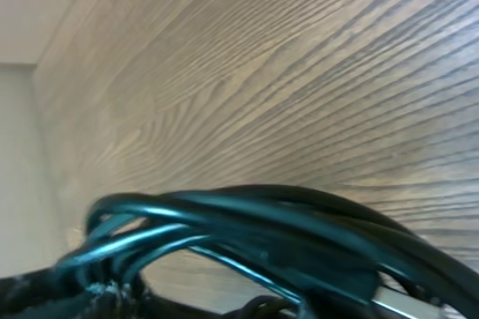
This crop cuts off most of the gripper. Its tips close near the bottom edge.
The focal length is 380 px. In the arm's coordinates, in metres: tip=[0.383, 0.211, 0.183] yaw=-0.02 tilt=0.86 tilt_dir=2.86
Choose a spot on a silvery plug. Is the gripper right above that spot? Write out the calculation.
Silvery plug: at (426, 311)
Where the gripper would land: (467, 181)
Error right in the picture: about 0.035 m, ignoring height (the point only appears left of the landing spot because of the viewpoint)
Error up in the picture: about -0.001 m
Picture right, in the arm's axes = (cos(yaw), sin(yaw)) = (cos(-0.02), sin(-0.02)) = (1.000, -0.020)
Picture up, in the arm's axes = (-sin(yaw), cos(yaw)) = (0.020, 1.000)
Move = error right * picture right + error up * picture up = 0.035 * (1.000, -0.020) + (-0.001) * (0.020, 1.000) = (0.035, -0.002) m
New position = tip + move = (0.383, 0.211) + (0.035, -0.002) = (0.418, 0.209) m
Length of the move = sqrt(0.035^2 + (-0.002)^2) = 0.035 m
Lined up (within 0.02 m)? 0.035 >= 0.02, so no
